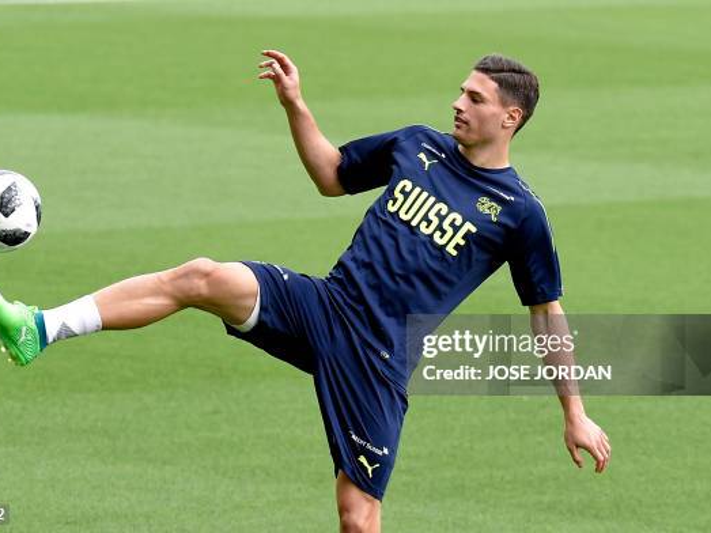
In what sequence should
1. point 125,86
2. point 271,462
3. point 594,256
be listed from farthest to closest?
point 125,86 → point 594,256 → point 271,462

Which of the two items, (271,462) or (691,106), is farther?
(691,106)

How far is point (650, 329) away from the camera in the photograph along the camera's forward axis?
29622 mm

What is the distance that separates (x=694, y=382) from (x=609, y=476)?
12.3ft

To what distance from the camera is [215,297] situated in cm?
1839

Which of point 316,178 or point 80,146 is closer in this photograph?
point 316,178

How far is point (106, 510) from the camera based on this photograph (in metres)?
21.6

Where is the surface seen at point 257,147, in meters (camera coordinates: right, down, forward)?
(-1.05, -1.27, 44.40)

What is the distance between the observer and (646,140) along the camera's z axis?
152ft

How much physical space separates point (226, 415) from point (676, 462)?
3.02 metres

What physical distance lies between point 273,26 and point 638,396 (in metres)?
37.6

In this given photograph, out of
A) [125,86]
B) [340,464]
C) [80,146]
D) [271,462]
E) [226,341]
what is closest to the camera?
[340,464]

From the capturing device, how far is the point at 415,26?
215 ft

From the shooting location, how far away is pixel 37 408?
2558 centimetres

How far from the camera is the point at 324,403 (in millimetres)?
19078

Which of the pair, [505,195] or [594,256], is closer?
[505,195]

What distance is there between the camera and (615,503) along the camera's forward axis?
74.3 feet

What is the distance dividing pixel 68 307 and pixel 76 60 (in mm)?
39203

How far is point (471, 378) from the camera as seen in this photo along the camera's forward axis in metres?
27.8

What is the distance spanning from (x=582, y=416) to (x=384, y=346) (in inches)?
38.8

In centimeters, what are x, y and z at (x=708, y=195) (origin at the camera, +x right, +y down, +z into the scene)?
(343, -69, 4030)

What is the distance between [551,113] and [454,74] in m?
6.09

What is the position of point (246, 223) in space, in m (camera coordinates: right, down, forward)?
(-0.96, -0.38, 36.65)
